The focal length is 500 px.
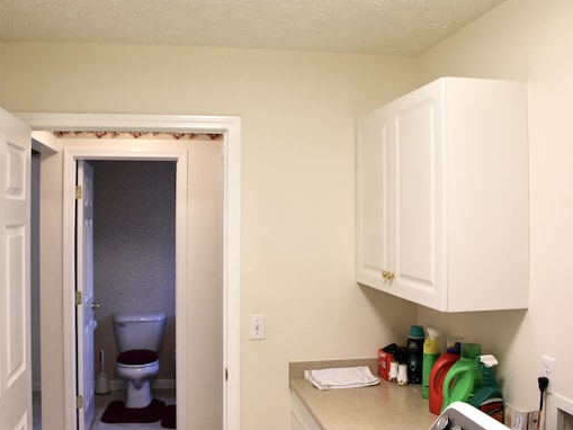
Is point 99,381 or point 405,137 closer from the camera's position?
point 405,137

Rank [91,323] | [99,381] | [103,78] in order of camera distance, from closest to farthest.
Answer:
[103,78]
[91,323]
[99,381]

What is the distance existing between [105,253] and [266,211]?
2.93m

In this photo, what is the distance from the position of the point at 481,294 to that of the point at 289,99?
1.21m

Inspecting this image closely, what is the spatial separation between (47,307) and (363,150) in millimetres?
2285

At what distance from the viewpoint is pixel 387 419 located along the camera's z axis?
6.17ft

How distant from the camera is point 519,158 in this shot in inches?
66.8

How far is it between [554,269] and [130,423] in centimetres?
349

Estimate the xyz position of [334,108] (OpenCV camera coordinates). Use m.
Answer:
(0.23, -0.50, 2.36)

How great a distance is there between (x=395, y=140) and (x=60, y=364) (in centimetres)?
259

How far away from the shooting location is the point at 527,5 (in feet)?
5.53

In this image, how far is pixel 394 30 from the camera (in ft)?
6.83

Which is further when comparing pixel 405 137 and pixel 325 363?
pixel 325 363

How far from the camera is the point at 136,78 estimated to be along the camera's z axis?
218 centimetres

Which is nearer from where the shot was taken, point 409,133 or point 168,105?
point 409,133

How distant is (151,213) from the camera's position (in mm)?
4756

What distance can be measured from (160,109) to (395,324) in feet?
4.93

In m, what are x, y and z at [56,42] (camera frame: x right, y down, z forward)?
(-1.00, -0.75, 2.12)

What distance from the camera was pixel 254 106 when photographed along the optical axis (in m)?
2.28

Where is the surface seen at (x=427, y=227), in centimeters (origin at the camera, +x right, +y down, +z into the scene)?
(49, 4, 174)

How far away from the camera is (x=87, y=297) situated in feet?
11.8

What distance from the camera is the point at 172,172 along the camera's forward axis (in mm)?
4837

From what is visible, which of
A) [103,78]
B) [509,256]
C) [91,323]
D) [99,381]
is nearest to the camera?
[509,256]
